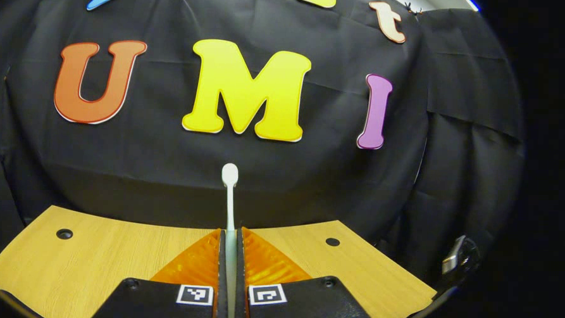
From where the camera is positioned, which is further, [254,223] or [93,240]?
[254,223]

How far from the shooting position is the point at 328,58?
57.4 centimetres

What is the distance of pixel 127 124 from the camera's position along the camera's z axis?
1.296ft

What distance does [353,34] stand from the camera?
0.560m

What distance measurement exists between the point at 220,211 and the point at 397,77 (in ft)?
2.734

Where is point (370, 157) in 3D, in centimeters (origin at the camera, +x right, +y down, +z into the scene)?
(32.4, -0.3, 69.1)

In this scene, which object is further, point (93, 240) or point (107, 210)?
point (107, 210)

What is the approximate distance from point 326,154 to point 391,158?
324mm

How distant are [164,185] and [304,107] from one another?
46.7 centimetres

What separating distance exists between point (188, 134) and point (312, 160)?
0.370 m

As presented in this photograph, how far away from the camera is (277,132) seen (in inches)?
21.76

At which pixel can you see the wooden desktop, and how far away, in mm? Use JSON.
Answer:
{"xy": [95, 261], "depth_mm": 244}

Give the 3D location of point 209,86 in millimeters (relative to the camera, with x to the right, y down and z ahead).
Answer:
(-179, -211, 460)

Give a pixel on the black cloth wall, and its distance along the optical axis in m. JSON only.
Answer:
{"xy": [235, 106], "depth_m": 0.495}

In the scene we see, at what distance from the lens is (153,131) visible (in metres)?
0.428

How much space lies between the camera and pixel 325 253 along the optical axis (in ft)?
1.755

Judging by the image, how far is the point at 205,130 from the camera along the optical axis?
479 millimetres

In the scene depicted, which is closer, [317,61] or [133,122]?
[133,122]

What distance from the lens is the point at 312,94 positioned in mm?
578

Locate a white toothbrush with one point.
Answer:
(229, 195)
